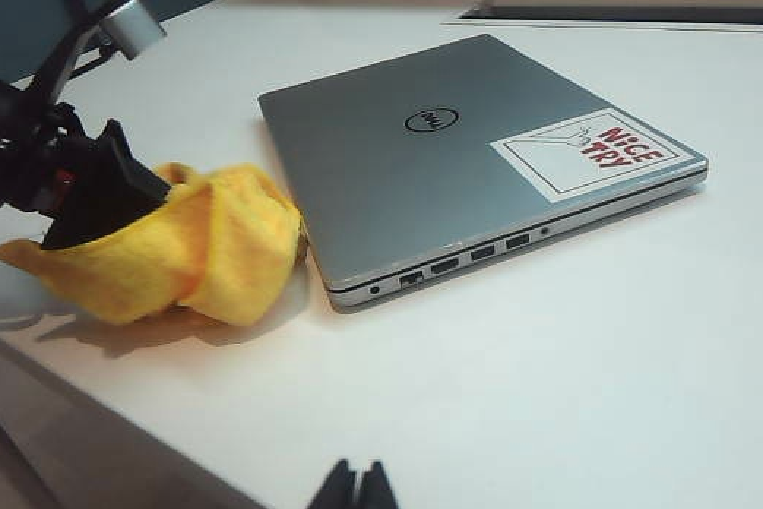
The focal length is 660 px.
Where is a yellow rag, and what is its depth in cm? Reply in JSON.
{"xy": [215, 253], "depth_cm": 32.6}
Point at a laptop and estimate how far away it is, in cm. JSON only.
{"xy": [439, 160], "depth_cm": 43.2}
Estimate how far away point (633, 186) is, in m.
0.370
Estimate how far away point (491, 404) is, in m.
0.282
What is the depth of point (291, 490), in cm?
26.3
